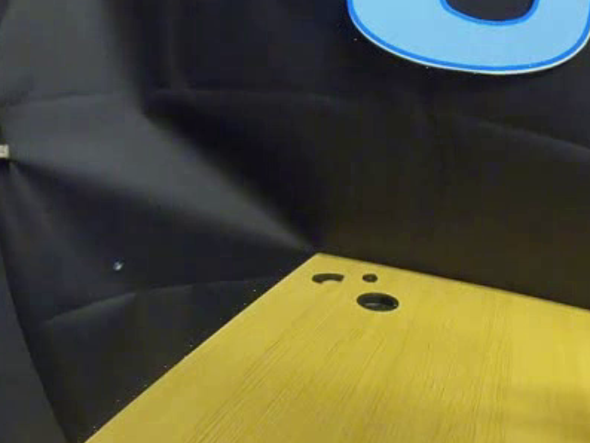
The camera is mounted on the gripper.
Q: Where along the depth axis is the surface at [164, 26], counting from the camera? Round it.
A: 67 centimetres
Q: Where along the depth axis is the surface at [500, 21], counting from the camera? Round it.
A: 50 centimetres
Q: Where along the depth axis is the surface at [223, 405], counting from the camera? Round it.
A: 40 centimetres
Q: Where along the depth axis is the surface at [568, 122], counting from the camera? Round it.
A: 51 centimetres
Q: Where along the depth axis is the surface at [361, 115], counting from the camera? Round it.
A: 62 centimetres
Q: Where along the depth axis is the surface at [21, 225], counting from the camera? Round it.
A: 63 centimetres
